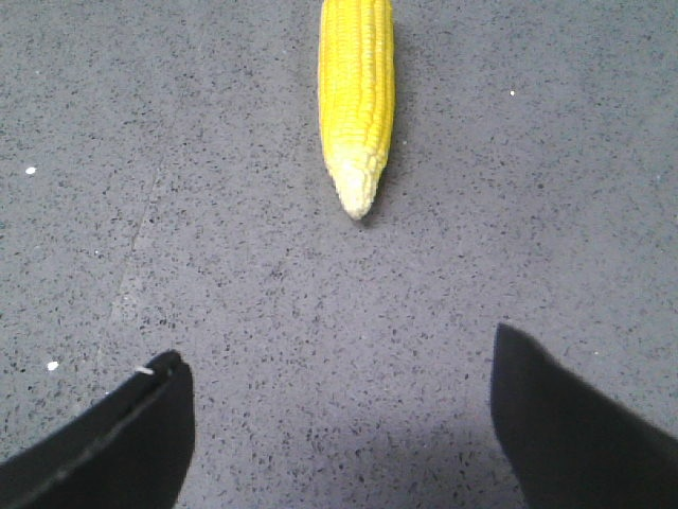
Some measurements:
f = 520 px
> For my depth test, please say which of the spot at 667,24 and the spot at 442,288 is the farther object. Return JSON.
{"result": "spot at 667,24"}
> What's the distance to the spot at 484,271 from the camera position in inches? Return JSON.
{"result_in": 11.4}
> Between the spot at 667,24 and the spot at 215,69, how far is it in inches? Return JSON.
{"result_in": 13.5}
> What's the range from the camera to the spot at 215,69 in inches? Return JSON.
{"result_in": 14.8}
> Estimate the distance from the camera to the spot at 405,351. Answer in inches. Return JSON.
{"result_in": 10.5}
